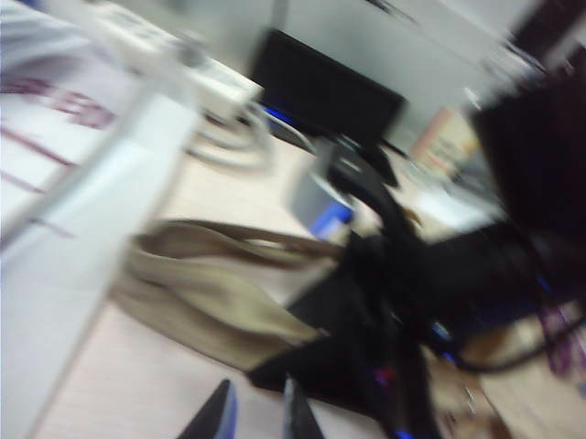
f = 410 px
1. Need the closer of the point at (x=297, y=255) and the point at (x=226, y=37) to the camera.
The point at (x=297, y=255), I think.
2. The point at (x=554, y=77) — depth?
6.4 in or so.
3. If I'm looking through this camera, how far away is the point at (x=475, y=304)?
Somewhere near 7.2 in.
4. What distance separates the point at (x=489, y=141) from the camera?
The depth is 7.3 in.
